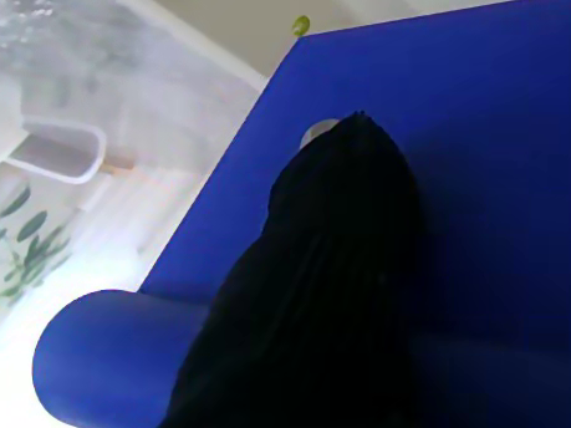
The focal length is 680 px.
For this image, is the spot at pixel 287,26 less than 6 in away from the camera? no
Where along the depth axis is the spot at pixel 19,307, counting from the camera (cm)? ~102.1 cm
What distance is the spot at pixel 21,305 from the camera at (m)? ~1.021 m
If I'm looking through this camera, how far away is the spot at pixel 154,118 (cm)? ~64.2 cm
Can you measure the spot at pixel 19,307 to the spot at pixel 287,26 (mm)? ~873 mm
